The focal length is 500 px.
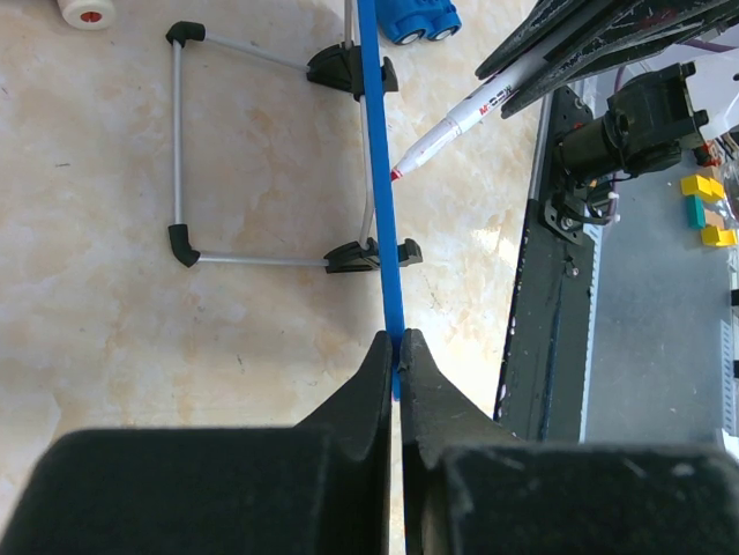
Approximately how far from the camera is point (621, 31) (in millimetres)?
162

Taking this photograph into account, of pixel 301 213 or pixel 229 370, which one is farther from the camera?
pixel 301 213

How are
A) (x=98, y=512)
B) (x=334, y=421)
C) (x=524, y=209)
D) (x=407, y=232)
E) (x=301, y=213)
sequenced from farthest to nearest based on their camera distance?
(x=524, y=209)
(x=407, y=232)
(x=301, y=213)
(x=334, y=421)
(x=98, y=512)

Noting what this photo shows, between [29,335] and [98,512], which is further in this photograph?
[29,335]

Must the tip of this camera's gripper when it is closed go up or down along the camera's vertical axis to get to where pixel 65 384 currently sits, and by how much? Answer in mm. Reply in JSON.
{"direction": "down", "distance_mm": 34}

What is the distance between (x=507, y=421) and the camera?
17.23 inches

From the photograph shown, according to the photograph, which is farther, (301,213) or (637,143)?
(637,143)

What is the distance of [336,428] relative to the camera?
79 mm

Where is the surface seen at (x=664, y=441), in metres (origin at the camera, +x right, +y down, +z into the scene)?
(0.360, 0.200, 0.584)

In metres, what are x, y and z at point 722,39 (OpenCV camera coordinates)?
(0.318, -0.214, 0.426)

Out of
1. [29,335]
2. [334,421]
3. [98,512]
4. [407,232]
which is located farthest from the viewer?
[407,232]

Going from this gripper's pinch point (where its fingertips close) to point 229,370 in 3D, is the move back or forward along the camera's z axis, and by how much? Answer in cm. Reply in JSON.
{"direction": "forward", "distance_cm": 15.8}

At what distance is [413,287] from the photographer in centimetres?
40.4

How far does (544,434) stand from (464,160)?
10.59 inches

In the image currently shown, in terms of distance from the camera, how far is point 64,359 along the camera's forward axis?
0.261 meters

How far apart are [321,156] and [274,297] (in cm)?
11.5

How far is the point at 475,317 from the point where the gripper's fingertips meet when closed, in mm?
303

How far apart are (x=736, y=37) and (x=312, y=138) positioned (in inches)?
15.12

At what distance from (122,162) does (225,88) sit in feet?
0.291

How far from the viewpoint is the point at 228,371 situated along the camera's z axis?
0.307 m

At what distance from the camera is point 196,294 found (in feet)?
0.998

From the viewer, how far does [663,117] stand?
44.0 cm

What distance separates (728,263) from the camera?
2.688ft

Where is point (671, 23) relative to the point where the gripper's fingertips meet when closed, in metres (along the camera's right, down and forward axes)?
(0.090, -0.102, 0.007)

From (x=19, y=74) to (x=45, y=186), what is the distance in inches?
2.43

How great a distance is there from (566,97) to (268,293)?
1.509 feet

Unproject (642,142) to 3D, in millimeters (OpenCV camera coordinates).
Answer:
(258, -127, 454)
